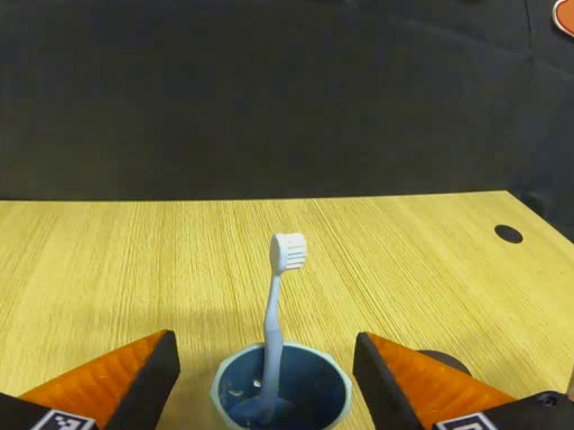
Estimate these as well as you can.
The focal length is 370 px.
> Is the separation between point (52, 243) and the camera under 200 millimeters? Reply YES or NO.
NO
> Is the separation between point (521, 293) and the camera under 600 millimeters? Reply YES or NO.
YES
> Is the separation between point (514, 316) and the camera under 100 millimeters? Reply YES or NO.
NO
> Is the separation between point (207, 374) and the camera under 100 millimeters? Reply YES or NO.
NO
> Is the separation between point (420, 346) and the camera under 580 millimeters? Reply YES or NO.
YES
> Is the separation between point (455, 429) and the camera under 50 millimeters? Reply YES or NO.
NO
